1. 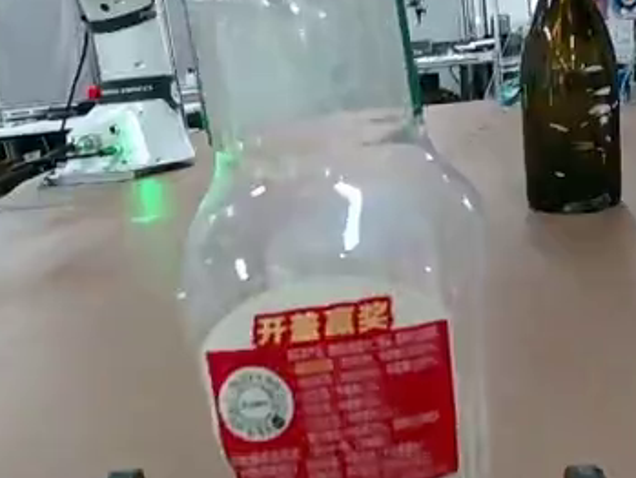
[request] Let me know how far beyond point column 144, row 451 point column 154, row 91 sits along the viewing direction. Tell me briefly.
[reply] I'd say 818 millimetres.
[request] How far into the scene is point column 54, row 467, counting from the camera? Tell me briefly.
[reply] Close to 320 millimetres.
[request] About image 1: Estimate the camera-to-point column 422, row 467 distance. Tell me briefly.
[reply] Roughly 122 millimetres.
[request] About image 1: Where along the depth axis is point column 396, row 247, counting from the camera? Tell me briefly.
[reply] Estimated at 118 millimetres.
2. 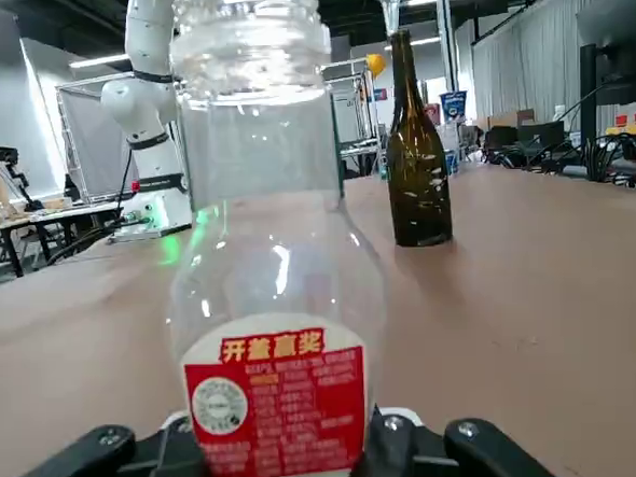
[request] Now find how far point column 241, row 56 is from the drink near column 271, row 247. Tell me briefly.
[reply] Looks like 45 millimetres.
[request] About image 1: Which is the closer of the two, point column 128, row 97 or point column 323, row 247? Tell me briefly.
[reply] Point column 323, row 247 is closer to the camera.
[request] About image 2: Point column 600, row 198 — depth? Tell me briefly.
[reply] Point column 600, row 198 sits about 694 millimetres away.
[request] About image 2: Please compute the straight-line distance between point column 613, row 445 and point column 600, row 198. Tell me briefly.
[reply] It's about 618 millimetres.
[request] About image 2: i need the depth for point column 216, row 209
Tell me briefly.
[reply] Its depth is about 102 millimetres.
